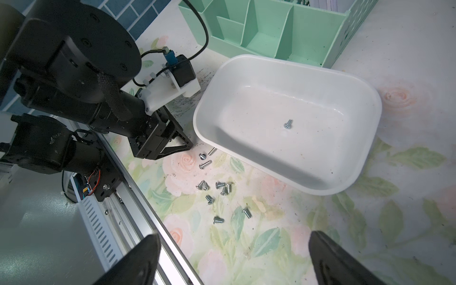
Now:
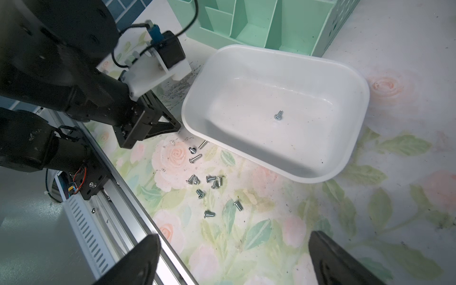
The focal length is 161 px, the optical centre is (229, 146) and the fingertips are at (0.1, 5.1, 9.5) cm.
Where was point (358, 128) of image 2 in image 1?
[369, 141]
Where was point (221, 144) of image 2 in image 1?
[230, 152]
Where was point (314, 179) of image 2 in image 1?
[324, 191]
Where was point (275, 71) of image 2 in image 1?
[285, 80]
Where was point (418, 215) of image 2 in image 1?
[431, 230]
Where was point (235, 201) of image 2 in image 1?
[244, 208]
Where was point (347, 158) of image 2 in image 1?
[358, 171]
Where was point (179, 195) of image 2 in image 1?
[189, 200]
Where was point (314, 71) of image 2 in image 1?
[324, 82]
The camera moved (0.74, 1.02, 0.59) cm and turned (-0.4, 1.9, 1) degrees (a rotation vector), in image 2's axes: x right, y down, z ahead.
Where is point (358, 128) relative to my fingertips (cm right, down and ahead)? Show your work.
Match in image 1: (369, 141)
Lens distortion: small, but non-square pixels can throw off triangulation
Depth: about 18.6 cm
Right of the camera = (x - centre x) * depth / focal length = (358 - 229) * 18.6 / 161 = 14.9 cm
Down from the camera = (y - centre y) * depth / focal length = (128 - 146) * 18.6 / 161 = -2.1 cm
Offset = (right, down, depth) - fingertips = (14.9, -2.1, 18.6) - (0.1, 5.1, 9.5) = (14.8, -7.2, 9.1) cm
If I closed now, would that point be between the fingertips? no
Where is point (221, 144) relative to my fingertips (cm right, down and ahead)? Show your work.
Match in image 1: (230, 152)
Lens distortion: small
Without the rotation = (230, 152) rotated by (0.4, -1.9, -1) degrees = (225, 151)
Shift in y = 151 - 144 = 7 px, too small to triangulate
Depth: about 22.7 cm
Right of the camera = (x - centre x) * depth / focal length = (221 - 229) * 22.7 / 161 = -1.1 cm
Down from the camera = (y - centre y) * depth / focal length = (144 - 146) * 22.7 / 161 = -0.3 cm
Offset = (right, down, depth) - fingertips = (-1.1, -0.3, 22.7) - (0.1, 5.1, 9.5) = (-1.2, -5.4, 13.2) cm
If I closed now, would that point be between the fingertips? no
